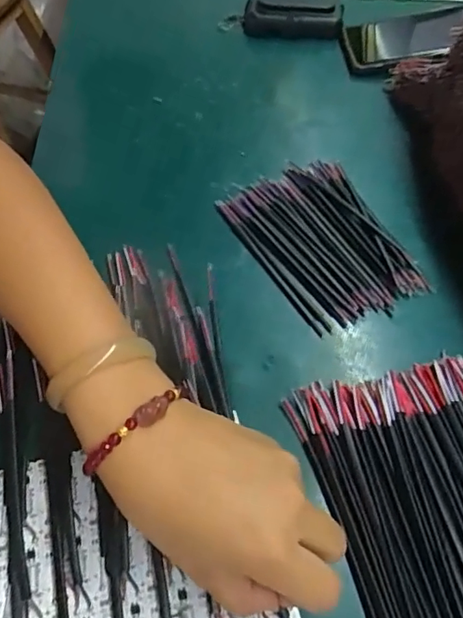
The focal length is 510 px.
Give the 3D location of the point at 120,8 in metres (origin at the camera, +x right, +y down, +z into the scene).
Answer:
(-0.303, -0.816, 1.319)

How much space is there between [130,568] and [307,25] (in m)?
0.54

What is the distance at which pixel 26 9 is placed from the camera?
3.479 ft

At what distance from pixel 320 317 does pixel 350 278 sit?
0.04 m

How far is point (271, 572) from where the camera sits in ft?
0.75

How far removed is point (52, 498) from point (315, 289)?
0.741ft

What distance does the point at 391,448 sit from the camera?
324mm

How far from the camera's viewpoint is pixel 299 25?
1.797ft

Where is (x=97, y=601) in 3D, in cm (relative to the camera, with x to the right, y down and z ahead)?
(-7.3, 15.4, 27.9)

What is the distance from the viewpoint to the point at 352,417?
33.1 cm

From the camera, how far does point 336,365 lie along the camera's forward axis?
0.36 m

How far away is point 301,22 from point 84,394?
483 mm

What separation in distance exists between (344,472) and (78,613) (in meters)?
0.17

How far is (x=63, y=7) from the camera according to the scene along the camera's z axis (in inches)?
52.46

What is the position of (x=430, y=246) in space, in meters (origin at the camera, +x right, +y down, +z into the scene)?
(0.158, -0.052, 0.422)

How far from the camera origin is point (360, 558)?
29.5 centimetres

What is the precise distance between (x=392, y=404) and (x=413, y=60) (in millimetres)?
330

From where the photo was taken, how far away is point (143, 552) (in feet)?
0.96
